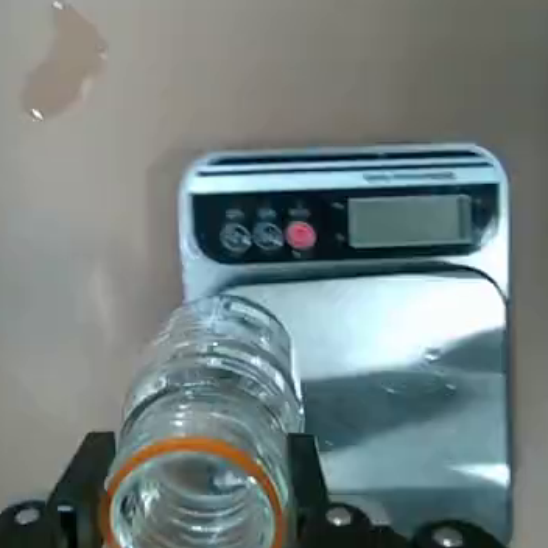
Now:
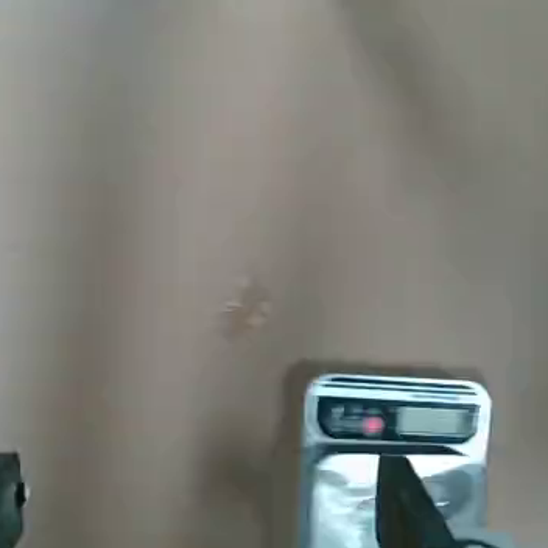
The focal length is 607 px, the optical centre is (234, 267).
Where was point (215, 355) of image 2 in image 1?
[27, 149]
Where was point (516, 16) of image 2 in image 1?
out of view
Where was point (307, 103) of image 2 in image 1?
out of view
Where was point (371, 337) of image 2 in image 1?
[293, 91]
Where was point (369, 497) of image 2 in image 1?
[310, 359]
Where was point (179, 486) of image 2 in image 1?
out of view
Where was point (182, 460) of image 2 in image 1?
out of view
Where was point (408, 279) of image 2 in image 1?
out of view
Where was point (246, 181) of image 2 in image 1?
out of view
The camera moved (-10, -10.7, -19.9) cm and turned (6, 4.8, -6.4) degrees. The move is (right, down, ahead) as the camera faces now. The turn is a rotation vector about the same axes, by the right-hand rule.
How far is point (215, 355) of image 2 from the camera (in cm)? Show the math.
Same point in image 1: (27, 149)
Lens distortion: small
With the camera's turn undone = (27, 149) rotated by (-6, -4.8, 6.4) degrees = (-16, 186)
Parallax in x = -16 − 215 = -231 px
Pixels from centre = -16 − 234 = -250 px
Depth = (focal length × move right − pixels from centre × move ahead) / parallax = (607 × (-10) − (-250) × (-19.9)) / (-231) = (-6070 − 4975) / (-231) = -11045 / (-231) = 47.8 cm
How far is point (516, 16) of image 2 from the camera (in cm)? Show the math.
Same point in image 1: out of view, so can't triangulate
Estimated depth ≈ 51.0 cm
